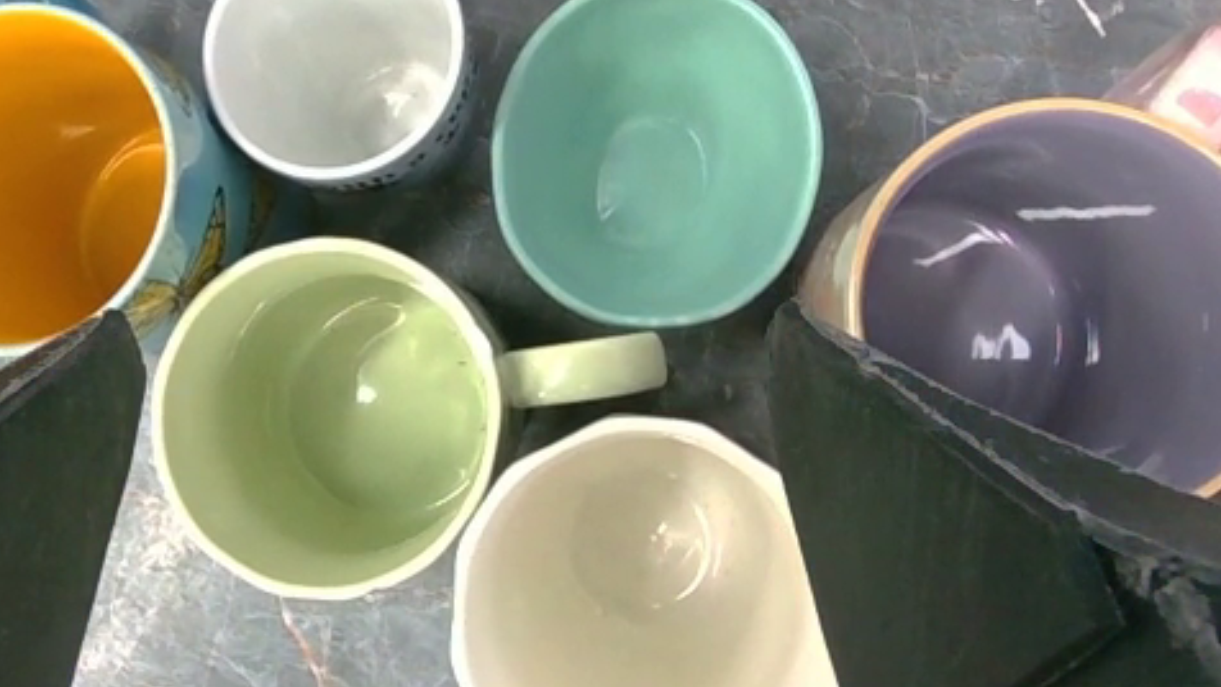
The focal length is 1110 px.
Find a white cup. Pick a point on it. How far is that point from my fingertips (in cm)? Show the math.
Where the fingertips would meet: at (449, 339), depth: about 15.0 cm
White cup: at (334, 37), depth: about 31.0 cm
Forward = object depth - fingertip depth = 31.0 - 15.0 = 16.0 cm
Right of the fingertips: about -3.4 cm
Down from the fingertips: about -6.6 cm
Total distance = sqrt(forward^2 + right^2 + down^2) = sqrt(16.0^2 + (-3.4)^2 + (-6.6)^2) = 17.6 cm
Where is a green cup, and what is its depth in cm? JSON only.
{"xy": [660, 119], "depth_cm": 34.6}
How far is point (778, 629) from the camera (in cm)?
22.8
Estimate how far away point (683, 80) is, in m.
0.331
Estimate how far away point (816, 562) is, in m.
0.129
